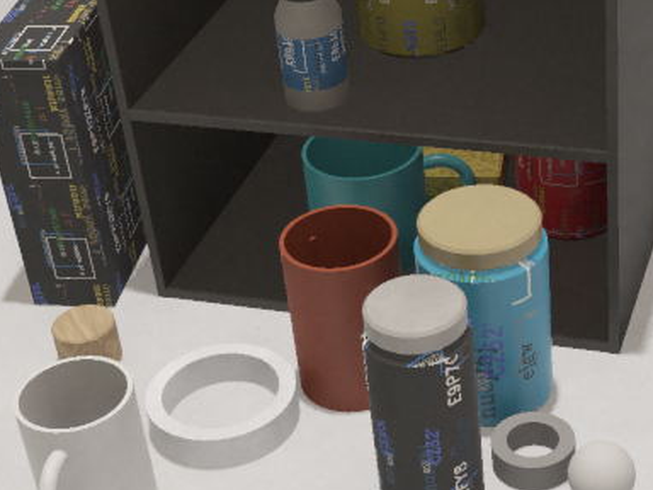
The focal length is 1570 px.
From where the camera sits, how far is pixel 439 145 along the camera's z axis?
99.0 centimetres

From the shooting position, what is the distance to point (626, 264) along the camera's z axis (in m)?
1.023

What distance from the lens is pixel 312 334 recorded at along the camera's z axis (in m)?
0.990

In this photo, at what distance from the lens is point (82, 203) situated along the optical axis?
43.07 inches

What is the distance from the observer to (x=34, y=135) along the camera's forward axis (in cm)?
106.9

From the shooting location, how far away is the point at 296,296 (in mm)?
981

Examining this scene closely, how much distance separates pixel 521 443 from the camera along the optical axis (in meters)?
0.967

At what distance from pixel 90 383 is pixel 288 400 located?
126 millimetres

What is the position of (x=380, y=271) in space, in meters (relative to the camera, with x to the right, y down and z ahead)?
(0.033, 0.016, 0.965)

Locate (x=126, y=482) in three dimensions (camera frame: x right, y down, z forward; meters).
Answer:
(-0.116, 0.138, 0.920)

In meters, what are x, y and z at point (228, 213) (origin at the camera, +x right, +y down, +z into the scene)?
(-0.075, -0.024, 1.219)

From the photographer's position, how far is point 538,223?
929mm

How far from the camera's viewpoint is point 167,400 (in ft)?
3.372

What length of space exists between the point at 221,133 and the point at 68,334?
222 mm
